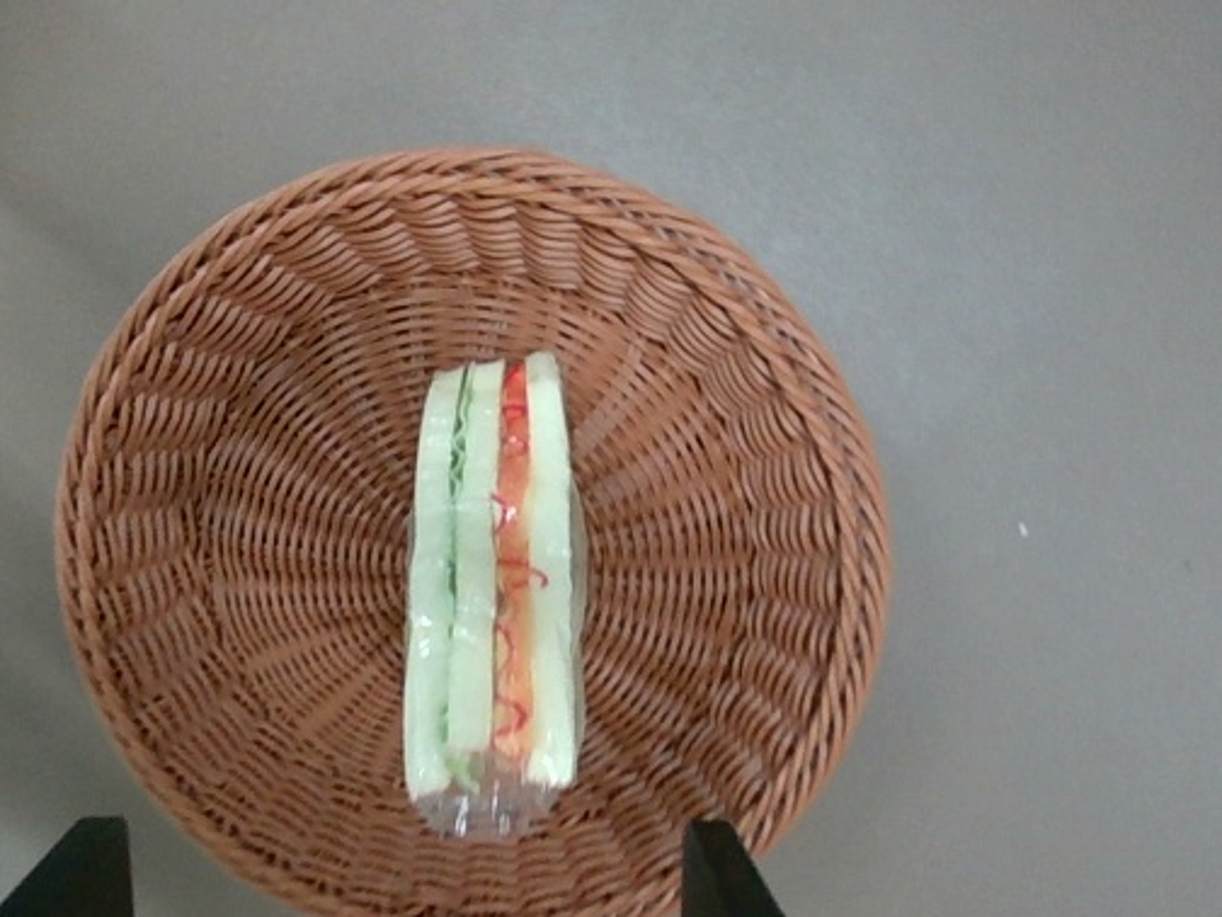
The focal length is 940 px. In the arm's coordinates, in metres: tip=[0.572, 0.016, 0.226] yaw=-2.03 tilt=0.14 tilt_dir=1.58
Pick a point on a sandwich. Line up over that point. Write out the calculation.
Sandwich: at (493, 595)
Going straight down, the gripper lands at: (490, 618)
Offset right in the picture ≈ 0.000 m
Offset up in the picture ≈ 0.006 m
Picture right, in the arm's axes = (cos(yaw), sin(yaw)) = (cos(-2.03), sin(-2.03)) = (-0.443, -0.896)
Picture up, in the arm's axes = (-sin(yaw), cos(yaw)) = (0.896, -0.443)
Move = offset right × picture right + offset up × picture up = 0.000 × (-0.443, -0.896) + 0.006 × (0.896, -0.443) = (0.005, -0.003) m
New position = tip + move = (0.572, 0.016) + (0.005, -0.003) = (0.577, 0.013) m
Length of the move = √(0.005² + (-0.003)²) = 0.006 m
Lined up to begin with (within 0.02 m)? 0.006 < 0.02, so yes
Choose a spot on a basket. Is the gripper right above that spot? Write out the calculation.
Basket: at (187, 544)
Going straight down, the gripper lands at: (490, 618)
Offset right in the picture ≈ -0.132 m
Offset up in the picture ≈ -0.002 m
Picture right, in the arm's axes = (cos(yaw), sin(yaw)) = (cos(-2.03), sin(-2.03)) = (-0.443, -0.896)
Picture up, in the arm's axes = (-sin(yaw), cos(yaw)) = (0.896, -0.443)
Move = offset right × picture right + offset up × picture up = -0.132 × (-0.443, -0.896) + (-0.002) × (0.896, -0.443) = (0.057, 0.119) m
New position = tip + move = (0.572, 0.016) + (0.057, 0.119) = (0.629, 0.135) m
Length of the move = √(0.057² + 0.119²) = 0.132 m
Lined up (within 0.02 m)? 0.132 ≥ 0.02, so no
